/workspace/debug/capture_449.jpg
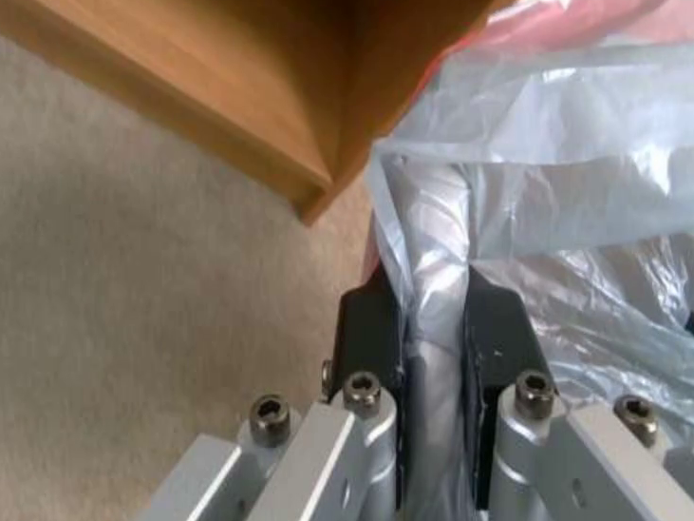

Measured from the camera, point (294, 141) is 43.9 centimetres away.
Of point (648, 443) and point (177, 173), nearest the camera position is point (648, 443).
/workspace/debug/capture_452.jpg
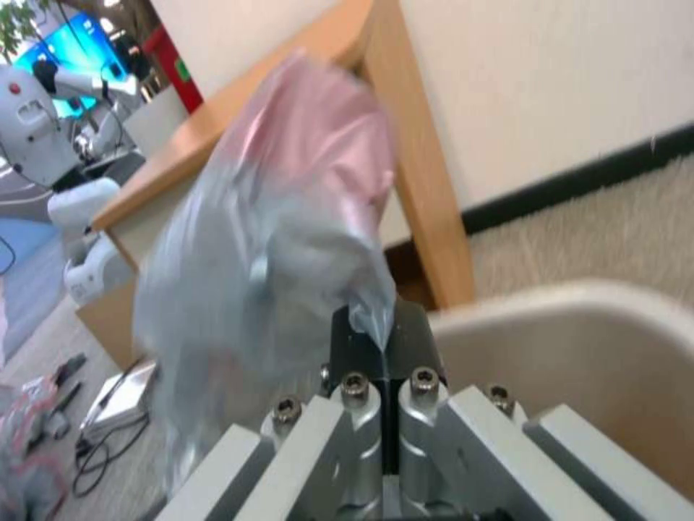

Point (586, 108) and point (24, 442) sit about 167.5 centimetres from each other.
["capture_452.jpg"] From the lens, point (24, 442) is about 112.3 centimetres away.
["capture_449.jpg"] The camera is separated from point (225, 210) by 46.1 centimetres.
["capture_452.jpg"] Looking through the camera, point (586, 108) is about 62.8 centimetres away.
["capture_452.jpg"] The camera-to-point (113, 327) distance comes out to 109.1 centimetres.
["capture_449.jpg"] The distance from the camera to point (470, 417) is 10.3 centimetres.
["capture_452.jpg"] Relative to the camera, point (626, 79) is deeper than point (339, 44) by 27.7 centimetres.
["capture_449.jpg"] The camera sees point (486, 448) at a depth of 9.7 centimetres.
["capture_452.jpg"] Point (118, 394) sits 102.9 centimetres from the camera.
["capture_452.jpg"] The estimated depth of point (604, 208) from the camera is 66.7 centimetres.
